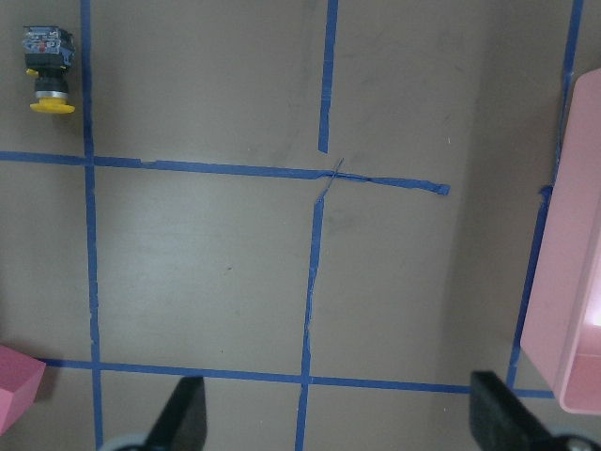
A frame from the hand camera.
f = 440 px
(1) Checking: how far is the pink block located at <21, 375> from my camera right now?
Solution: about 18.5 in
